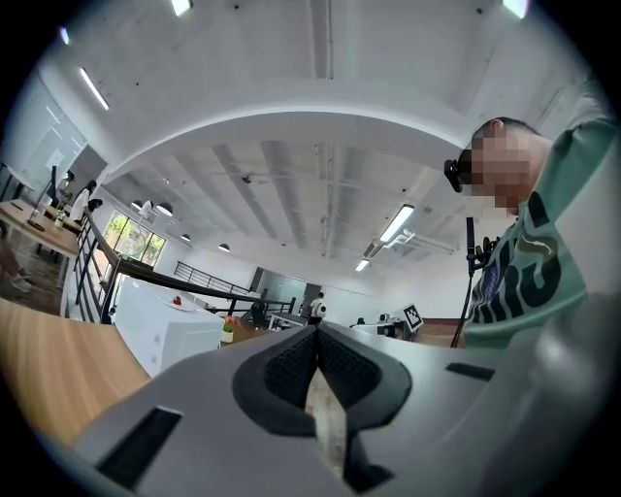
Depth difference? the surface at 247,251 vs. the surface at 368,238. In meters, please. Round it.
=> 2.5 m.
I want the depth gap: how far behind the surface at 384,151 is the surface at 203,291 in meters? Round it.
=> 0.6 m.
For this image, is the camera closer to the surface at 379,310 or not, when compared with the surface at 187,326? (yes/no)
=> No.
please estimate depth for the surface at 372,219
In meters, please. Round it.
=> 3.4 m.
